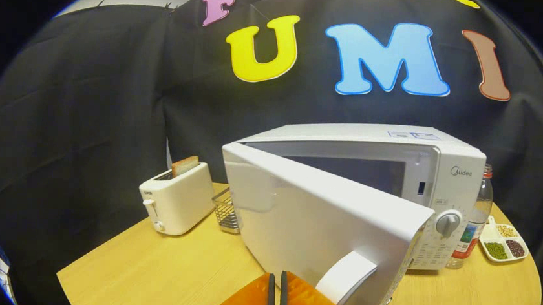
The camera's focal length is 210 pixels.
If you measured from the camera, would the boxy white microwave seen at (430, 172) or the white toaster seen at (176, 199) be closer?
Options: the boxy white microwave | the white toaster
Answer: the boxy white microwave
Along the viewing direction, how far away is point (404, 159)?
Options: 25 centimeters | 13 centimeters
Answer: 25 centimeters
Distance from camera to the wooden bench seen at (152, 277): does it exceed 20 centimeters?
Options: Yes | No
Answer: Yes
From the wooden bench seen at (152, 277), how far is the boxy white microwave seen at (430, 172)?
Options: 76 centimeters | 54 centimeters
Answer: 54 centimeters
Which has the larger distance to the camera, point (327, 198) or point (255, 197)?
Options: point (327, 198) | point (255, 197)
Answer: point (255, 197)
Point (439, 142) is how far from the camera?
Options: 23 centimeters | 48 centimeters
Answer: 23 centimeters
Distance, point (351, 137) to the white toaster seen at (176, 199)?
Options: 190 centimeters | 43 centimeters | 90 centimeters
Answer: 43 centimeters
